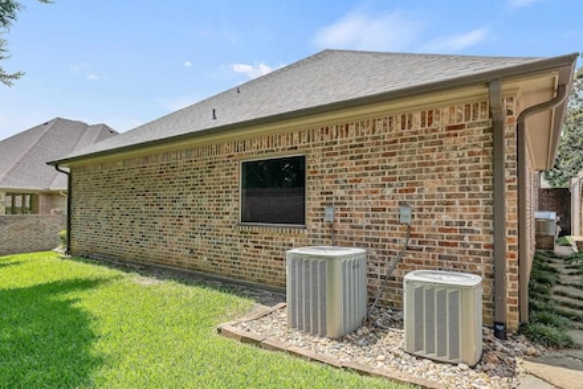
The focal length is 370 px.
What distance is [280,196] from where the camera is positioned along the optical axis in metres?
6.30

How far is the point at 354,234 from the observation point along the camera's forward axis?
529 cm

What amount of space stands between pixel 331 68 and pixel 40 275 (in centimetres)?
776

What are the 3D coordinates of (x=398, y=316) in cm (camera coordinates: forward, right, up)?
(461, 137, -158)

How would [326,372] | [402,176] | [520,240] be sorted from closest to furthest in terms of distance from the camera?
[326,372] → [520,240] → [402,176]

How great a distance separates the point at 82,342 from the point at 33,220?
13.0 metres

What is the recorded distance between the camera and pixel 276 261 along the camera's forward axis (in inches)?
245

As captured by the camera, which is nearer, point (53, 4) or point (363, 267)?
point (363, 267)

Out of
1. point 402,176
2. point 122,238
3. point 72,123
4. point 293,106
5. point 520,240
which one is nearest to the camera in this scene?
point 520,240

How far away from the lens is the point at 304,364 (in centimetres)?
333

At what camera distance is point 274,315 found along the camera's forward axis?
15.8 feet

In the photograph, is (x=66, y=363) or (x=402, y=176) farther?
(x=402, y=176)

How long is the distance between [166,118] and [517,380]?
10.1 metres

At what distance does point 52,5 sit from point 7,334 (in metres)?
6.43

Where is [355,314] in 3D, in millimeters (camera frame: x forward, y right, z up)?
(4207, 751, -1405)

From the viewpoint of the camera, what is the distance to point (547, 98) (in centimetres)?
463

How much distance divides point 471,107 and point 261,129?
10.3ft

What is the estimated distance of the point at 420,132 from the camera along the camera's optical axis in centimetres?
480

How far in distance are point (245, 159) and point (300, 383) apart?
450 cm

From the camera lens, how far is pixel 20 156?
19.7 m

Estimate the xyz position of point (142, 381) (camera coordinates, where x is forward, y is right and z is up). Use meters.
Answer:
(2.94, -1.23, -1.55)

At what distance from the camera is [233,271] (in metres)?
6.86

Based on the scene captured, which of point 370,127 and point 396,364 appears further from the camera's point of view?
point 370,127
